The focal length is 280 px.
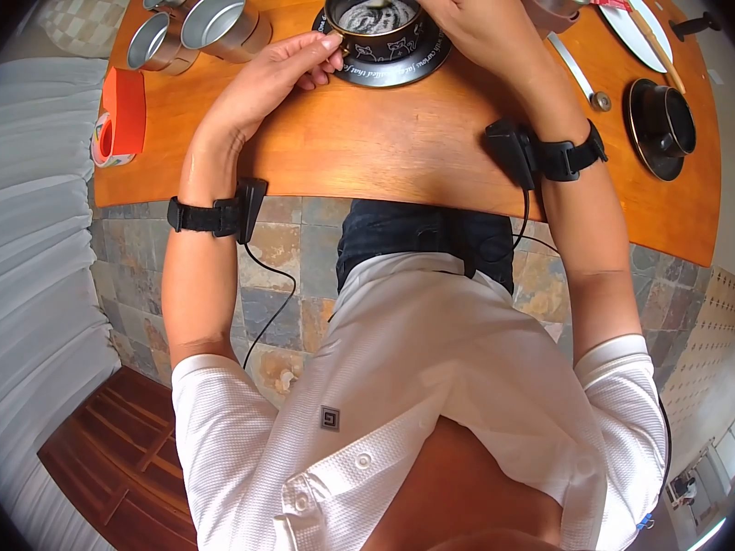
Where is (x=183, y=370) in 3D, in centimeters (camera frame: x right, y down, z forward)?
(-17.5, 9.0, 21.4)

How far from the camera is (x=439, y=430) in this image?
179 mm

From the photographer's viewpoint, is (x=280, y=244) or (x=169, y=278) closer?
(x=169, y=278)

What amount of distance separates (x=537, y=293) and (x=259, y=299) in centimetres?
127.0

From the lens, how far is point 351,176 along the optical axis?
0.277m

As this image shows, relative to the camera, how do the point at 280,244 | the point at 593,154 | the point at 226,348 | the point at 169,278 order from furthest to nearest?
the point at 280,244
the point at 226,348
the point at 169,278
the point at 593,154

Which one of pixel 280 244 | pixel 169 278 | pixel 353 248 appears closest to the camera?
pixel 169 278

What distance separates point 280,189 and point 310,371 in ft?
0.645

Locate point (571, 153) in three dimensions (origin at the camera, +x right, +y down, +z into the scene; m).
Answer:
(0.153, -0.092, 0.155)

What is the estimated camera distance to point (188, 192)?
0.195 m

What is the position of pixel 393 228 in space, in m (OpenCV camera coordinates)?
(0.044, -0.080, 0.470)

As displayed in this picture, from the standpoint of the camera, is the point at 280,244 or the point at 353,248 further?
the point at 280,244

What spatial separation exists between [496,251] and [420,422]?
40.4 cm

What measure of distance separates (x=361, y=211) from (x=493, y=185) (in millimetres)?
298

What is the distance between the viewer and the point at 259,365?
137.6 centimetres

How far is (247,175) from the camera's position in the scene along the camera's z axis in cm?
28.7

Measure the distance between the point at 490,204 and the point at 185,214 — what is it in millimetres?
293

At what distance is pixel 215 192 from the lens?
0.211 meters

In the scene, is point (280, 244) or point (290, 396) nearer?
point (290, 396)

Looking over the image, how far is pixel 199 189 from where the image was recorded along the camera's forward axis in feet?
0.649

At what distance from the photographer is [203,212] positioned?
0.679 feet

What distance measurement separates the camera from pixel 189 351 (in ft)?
0.753

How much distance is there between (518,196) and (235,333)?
1.417 metres
